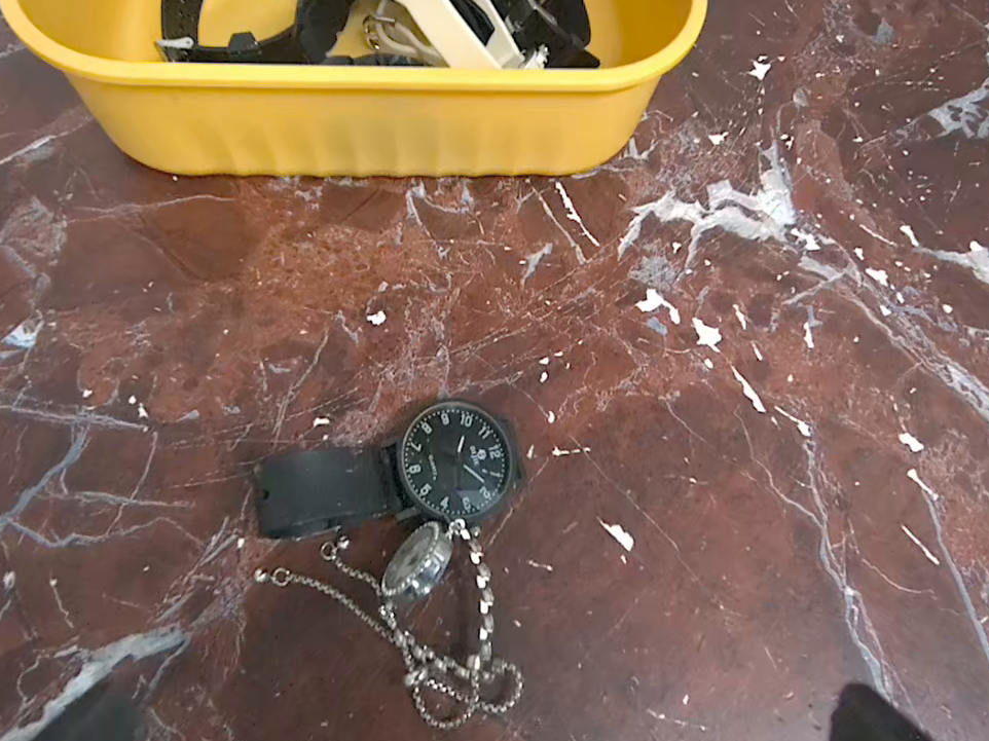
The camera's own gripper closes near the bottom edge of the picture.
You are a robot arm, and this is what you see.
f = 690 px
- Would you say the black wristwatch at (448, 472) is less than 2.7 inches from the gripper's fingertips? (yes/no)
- No.
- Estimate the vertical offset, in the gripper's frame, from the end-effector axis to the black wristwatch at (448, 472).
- Down 2.1 inches.
